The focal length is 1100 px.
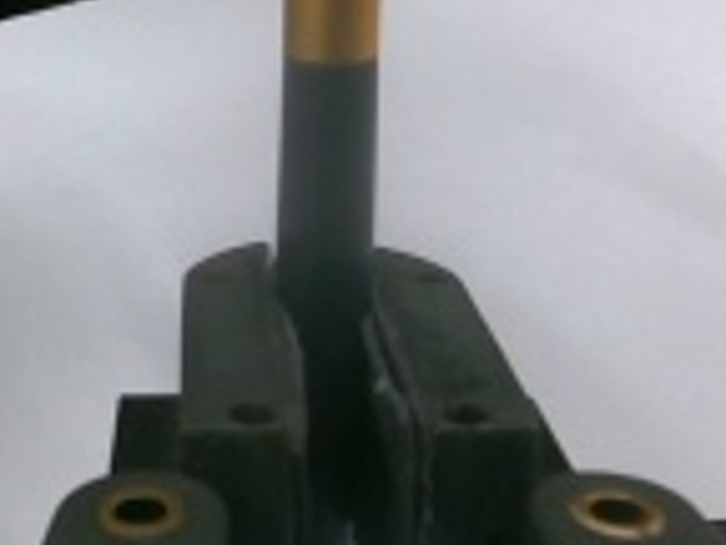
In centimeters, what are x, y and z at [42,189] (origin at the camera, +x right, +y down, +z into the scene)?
(-11.4, -3.0, 37.9)

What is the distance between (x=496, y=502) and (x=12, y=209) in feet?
1.062

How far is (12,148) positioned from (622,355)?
0.787 feet

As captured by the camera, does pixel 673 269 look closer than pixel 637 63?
Yes

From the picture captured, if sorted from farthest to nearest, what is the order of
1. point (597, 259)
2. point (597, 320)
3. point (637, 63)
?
point (637, 63)
point (597, 259)
point (597, 320)

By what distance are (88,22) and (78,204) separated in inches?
6.29

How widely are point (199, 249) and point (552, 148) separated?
12.1 centimetres

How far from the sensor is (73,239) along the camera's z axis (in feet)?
1.155

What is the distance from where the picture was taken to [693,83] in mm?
397

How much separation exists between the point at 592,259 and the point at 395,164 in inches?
3.17

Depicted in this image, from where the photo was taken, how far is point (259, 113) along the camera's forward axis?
409mm

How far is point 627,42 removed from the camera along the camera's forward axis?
0.427m

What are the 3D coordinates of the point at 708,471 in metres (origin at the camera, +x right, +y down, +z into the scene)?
(0.076, 0.045, 0.257)

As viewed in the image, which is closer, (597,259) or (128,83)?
(597,259)

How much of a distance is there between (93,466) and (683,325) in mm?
157

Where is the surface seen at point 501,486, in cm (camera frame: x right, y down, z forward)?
(0.9, 1.5, 7.7)

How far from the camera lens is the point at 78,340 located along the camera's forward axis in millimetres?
311

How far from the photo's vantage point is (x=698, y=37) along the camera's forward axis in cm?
42.3

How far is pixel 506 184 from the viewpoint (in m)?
0.358

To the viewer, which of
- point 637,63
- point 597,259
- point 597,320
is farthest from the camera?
point 637,63

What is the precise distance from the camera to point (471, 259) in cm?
32.8

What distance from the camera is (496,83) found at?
0.410 m
